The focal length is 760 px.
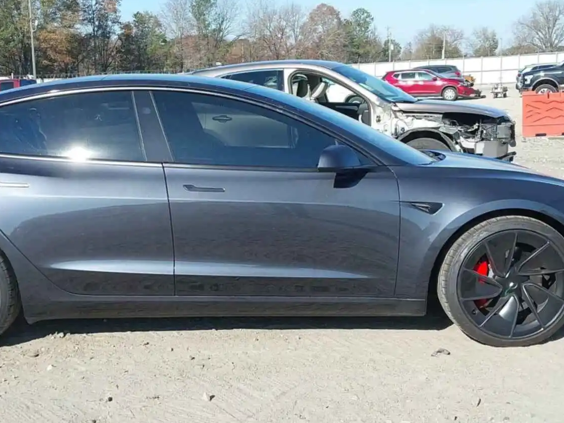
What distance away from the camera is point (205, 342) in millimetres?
4632

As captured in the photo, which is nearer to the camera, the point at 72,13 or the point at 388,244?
the point at 388,244

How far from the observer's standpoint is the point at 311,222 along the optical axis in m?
4.36

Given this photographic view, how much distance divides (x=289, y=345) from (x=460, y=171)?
1.44m

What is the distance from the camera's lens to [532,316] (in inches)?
177

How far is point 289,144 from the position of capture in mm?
4515

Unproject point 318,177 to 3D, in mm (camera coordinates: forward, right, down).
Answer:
(4421, 208, -195)

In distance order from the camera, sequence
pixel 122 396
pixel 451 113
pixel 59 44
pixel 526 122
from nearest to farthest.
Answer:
pixel 122 396, pixel 451 113, pixel 526 122, pixel 59 44

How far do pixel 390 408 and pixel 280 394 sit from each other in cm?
56

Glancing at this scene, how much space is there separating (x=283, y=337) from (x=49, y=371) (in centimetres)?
141

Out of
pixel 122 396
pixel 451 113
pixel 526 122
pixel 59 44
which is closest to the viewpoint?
pixel 122 396

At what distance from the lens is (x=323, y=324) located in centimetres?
490

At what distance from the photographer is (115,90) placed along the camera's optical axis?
4584 mm

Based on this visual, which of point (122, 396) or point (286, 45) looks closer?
point (122, 396)

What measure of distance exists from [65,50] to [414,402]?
65.1m

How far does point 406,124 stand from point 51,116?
5805 mm

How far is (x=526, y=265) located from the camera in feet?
14.6

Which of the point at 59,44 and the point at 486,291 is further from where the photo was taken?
the point at 59,44

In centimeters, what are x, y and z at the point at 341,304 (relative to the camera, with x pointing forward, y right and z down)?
(444, 34, 54)

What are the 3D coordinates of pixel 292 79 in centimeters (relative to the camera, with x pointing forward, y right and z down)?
(993, 13, -170)

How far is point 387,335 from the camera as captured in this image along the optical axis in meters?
4.73

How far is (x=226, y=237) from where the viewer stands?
4365mm

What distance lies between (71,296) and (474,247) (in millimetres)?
2339
